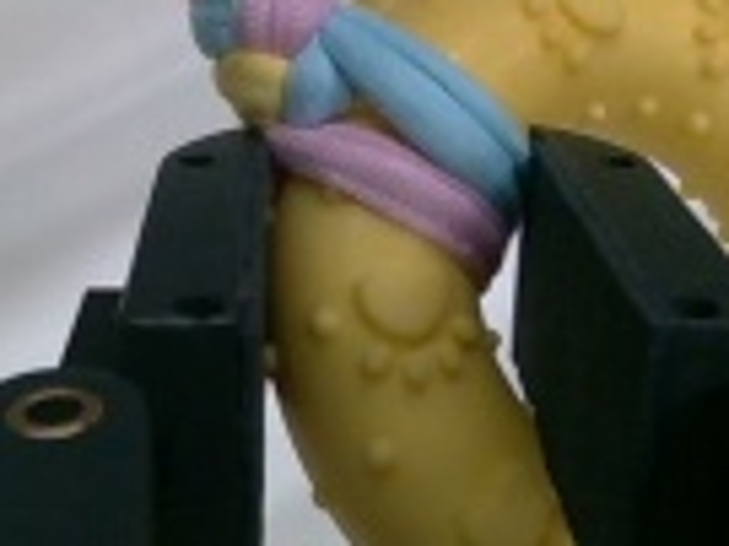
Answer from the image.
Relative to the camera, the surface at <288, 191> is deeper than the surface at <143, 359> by 2.5 cm.
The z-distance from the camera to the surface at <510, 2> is 10.2 cm.
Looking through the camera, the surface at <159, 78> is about 28.6 cm away.
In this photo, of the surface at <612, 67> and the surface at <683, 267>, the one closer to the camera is the surface at <683, 267>.
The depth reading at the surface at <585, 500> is 8.7 cm.
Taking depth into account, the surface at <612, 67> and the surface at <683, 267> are 2.9 cm apart.
